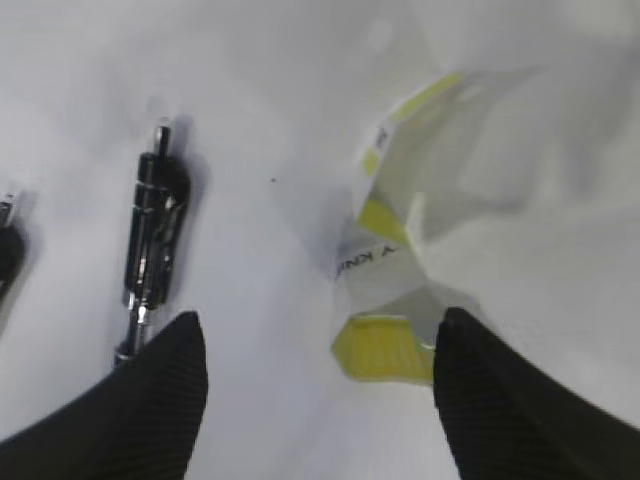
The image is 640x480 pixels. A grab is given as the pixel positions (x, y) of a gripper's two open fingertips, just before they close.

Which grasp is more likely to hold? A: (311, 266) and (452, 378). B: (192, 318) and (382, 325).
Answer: A

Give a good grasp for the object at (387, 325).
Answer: [[283, 332], [475, 326]]

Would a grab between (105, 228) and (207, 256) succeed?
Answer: Yes

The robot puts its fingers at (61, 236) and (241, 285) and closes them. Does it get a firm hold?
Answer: Yes

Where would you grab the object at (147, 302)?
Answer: [[98, 233], [212, 259]]

